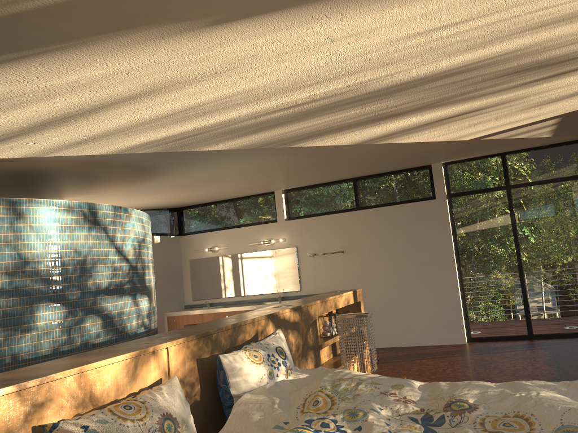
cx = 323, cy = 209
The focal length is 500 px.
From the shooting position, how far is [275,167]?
180 inches

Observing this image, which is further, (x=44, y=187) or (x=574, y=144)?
(x=574, y=144)

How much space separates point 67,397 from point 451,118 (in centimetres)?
308

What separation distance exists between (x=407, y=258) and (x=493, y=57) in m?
4.49

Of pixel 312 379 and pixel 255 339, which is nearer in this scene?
pixel 312 379

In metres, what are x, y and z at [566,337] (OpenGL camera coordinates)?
(3.07, -1.63, -6.31)

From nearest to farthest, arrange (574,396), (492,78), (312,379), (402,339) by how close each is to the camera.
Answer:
(574,396) → (312,379) → (492,78) → (402,339)

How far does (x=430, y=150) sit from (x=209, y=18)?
12.0 feet

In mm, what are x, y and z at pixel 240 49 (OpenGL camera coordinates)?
(-335, 642, -2011)

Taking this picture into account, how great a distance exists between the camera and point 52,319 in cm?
257

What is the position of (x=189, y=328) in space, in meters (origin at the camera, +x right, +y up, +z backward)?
(-0.71, -0.63, -2.64)

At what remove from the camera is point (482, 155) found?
6800mm

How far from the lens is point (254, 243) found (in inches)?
305

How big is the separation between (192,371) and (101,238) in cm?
112

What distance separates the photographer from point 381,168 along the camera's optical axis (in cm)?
651

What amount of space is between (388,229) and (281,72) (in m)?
5.04

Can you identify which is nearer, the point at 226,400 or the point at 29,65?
the point at 29,65

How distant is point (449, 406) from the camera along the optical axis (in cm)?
202

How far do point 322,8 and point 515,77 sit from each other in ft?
6.00

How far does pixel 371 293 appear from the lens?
715cm

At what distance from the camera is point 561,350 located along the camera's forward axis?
560 cm

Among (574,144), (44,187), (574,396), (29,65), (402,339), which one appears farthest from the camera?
(402,339)

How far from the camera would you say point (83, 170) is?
315 centimetres
